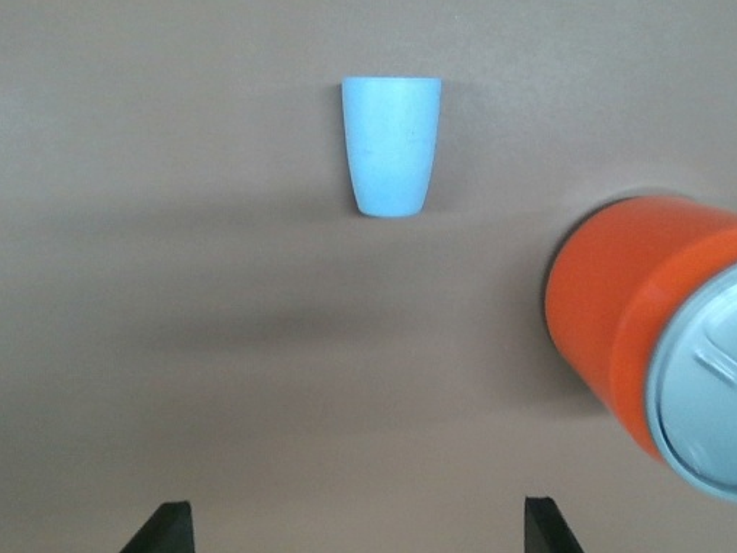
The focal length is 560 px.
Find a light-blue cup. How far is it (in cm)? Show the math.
Location: (390, 112)
Edges: (391, 77), (391, 216)
Span in pixels = 216 - 77 = 139 px
Physical span ≈ 10.5 cm
Depth = focal length * physical span / span in pixels = 560 * 10.5 / 139 = 42.3 cm
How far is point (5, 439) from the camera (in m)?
0.543
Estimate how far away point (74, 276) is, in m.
0.495
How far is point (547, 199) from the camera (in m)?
0.481
